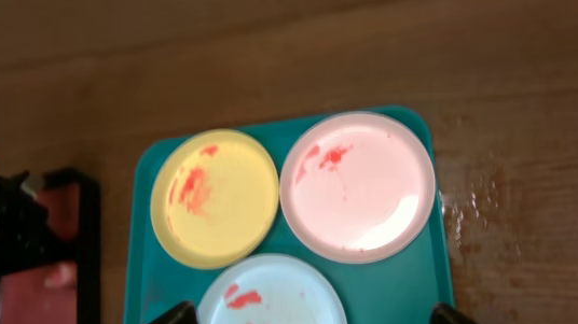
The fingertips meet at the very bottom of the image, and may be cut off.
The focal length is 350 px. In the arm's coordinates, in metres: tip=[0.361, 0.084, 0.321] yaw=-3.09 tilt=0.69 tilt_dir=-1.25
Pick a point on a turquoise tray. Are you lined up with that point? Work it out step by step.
Turquoise tray: at (390, 290)
Where the gripper would land, going straight down: (373, 287)
Gap right in the image ≈ 0.019 m
Gap up in the image ≈ -0.002 m
Image right, in the arm's axes = (cos(yaw), sin(yaw)) = (cos(-3.09), sin(-3.09)) = (-0.999, -0.052)
Image up, in the arm's axes = (-sin(yaw), cos(yaw)) = (0.052, -0.999)
Move = gap right * image right + gap up * image up = 0.019 * (-0.999, -0.052) + (-0.002) * (0.052, -0.999) = (-0.019, 0.001) m
Target = tip + move = (0.361, 0.084) + (-0.019, 0.001) = (0.342, 0.085) m
Distance to move = sqrt((-0.019)^2 + 0.001^2) = 0.019 m
Lined up (within 0.02 m)? 0.019 < 0.02, so yes
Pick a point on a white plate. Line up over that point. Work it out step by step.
White plate: at (270, 310)
Where the gripper would land, going straight down: (373, 287)
Gap right in the image ≈ -0.123 m
Gap up in the image ≈ -0.028 m
Image right, in the arm's axes = (cos(yaw), sin(yaw)) = (cos(-3.09), sin(-3.09)) = (-0.999, -0.052)
Image up, in the arm's axes = (-sin(yaw), cos(yaw)) = (0.052, -0.999)
Move = gap right * image right + gap up * image up = -0.123 * (-0.999, -0.052) + (-0.028) * (0.052, -0.999) = (0.121, 0.034) m
Target = tip + move = (0.361, 0.084) + (0.121, 0.034) = (0.482, 0.118) m
Distance to move = sqrt(0.121^2 + 0.034^2) = 0.126 m
Lined up already (within 0.02 m)? 0.126 >= 0.02, so no
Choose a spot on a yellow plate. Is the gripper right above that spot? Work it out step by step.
Yellow plate: at (215, 192)
Where the gripper would land, going straight down: (373, 287)
Gap right in the image ≈ -0.211 m
Gap up in the image ≈ 0.124 m
Image right, in the arm's axes = (cos(yaw), sin(yaw)) = (cos(-3.09), sin(-3.09)) = (-0.999, -0.052)
Image up, in the arm's axes = (-sin(yaw), cos(yaw)) = (0.052, -0.999)
Move = gap right * image right + gap up * image up = -0.211 * (-0.999, -0.052) + 0.124 * (0.052, -0.999) = (0.217, -0.113) m
Target = tip + move = (0.361, 0.084) + (0.217, -0.113) = (0.578, -0.029) m
Distance to move = sqrt(0.217^2 + (-0.113)^2) = 0.245 m
Lined up (within 0.02 m)? 0.245 >= 0.02, so no
